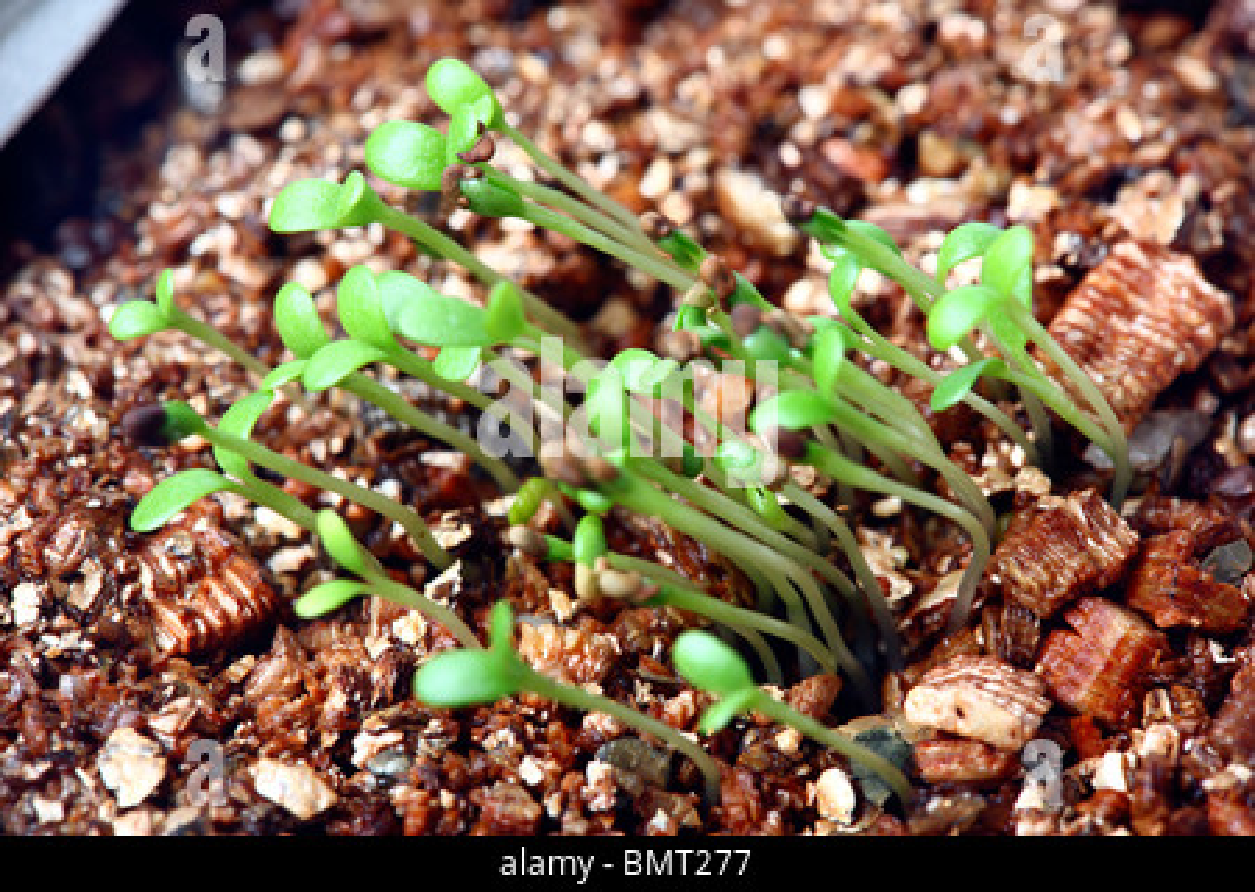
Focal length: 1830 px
1. Width of the brown bark piece near (1142, 324) please.
12 millimetres.
2. What's the as-the-crow-flies distance from the brown bark piece near (1142, 324) to the pebble near (291, 787)?
A: 29 millimetres B: 13 millimetres C: 63 millimetres
C
